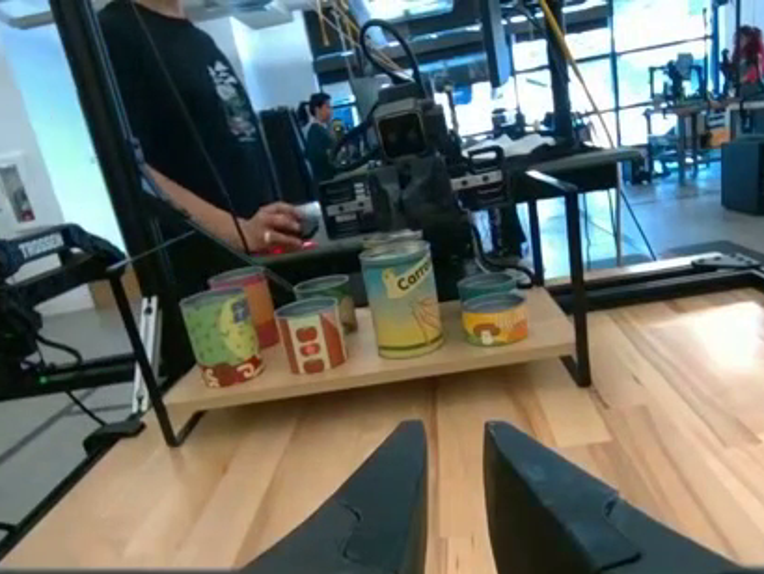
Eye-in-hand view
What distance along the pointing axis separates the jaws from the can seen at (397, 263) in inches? 17.3
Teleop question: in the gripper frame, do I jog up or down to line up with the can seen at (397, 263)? down
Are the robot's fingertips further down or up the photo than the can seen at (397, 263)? down
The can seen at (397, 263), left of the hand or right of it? left
